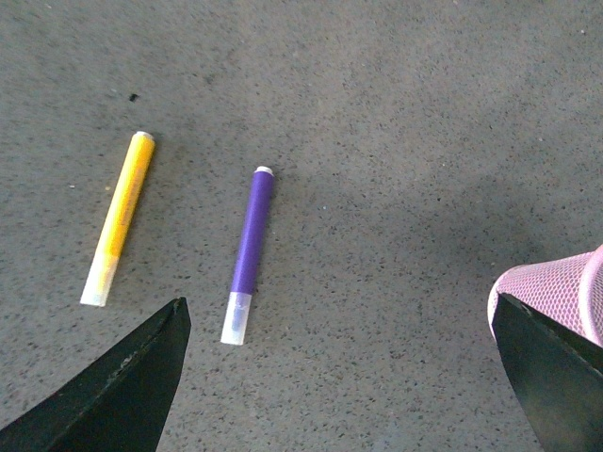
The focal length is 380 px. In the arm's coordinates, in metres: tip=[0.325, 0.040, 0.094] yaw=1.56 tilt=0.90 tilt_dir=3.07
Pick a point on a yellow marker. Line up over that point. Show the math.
Yellow marker: pixel (128, 187)
Spot straight below the gripper: (290, 351)
Offset right in the image ≈ -0.123 m
Offset up in the image ≈ 0.110 m
Image right, in the arm's axes = (cos(yaw), sin(yaw)) = (cos(1.56), sin(1.56)) = (0.011, 1.000)
Image up, in the arm's axes = (-sin(yaw), cos(yaw)) = (-1.000, 0.011)
Move = offset right × image right + offset up × image up = -0.123 × (0.011, 1.000) + 0.110 × (-1.000, 0.011) = (-0.111, -0.122) m
Target = tip + move = (0.325, 0.040) + (-0.111, -0.122) = (0.214, -0.082) m
Length of the move = √((-0.111)² + (-0.122)²) = 0.165 m
Lined up to begin with (within 0.02 m)? 0.165 ≥ 0.02, so no
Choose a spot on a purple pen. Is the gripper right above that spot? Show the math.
Purple pen: pixel (250, 249)
Spot straight below the gripper: (290, 351)
Offset right in the image ≈ -0.033 m
Offset up in the image ≈ 0.070 m
Image right, in the arm's axes = (cos(yaw), sin(yaw)) = (cos(1.56), sin(1.56)) = (0.011, 1.000)
Image up, in the arm's axes = (-sin(yaw), cos(yaw)) = (-1.000, 0.011)
Move = offset right × image right + offset up × image up = -0.033 × (0.011, 1.000) + 0.070 × (-1.000, 0.011) = (-0.070, -0.032) m
Target = tip + move = (0.325, 0.040) + (-0.070, -0.032) = (0.255, 0.008) m
Length of the move = √((-0.070)² + (-0.032)²) = 0.077 m
Lined up (within 0.02 m)? 0.077 ≥ 0.02, so no
